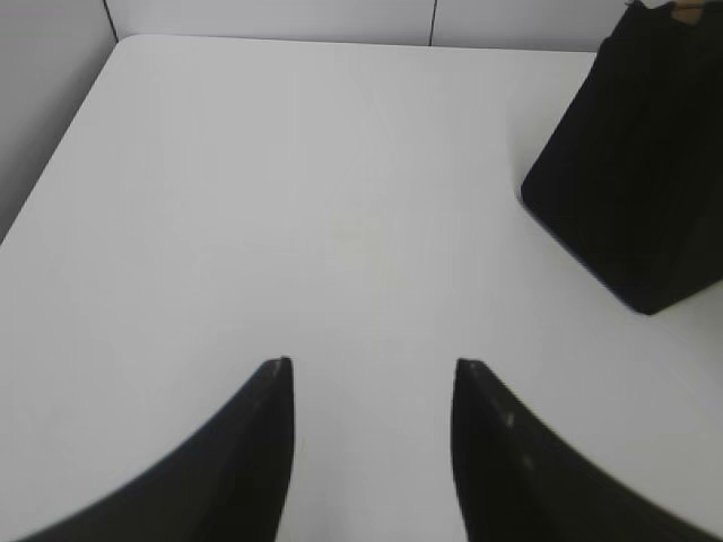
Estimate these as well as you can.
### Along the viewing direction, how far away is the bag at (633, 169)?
Roughly 39.5 cm from the viewpoint.

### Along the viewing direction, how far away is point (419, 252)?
Roughly 45.5 cm from the viewpoint.

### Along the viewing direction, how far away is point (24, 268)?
Roughly 42.5 cm from the viewpoint.

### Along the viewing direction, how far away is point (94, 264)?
Roughly 43.1 cm from the viewpoint.

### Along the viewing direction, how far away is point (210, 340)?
Roughly 39.3 cm from the viewpoint.

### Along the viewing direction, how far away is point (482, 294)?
Roughly 42.9 cm from the viewpoint.

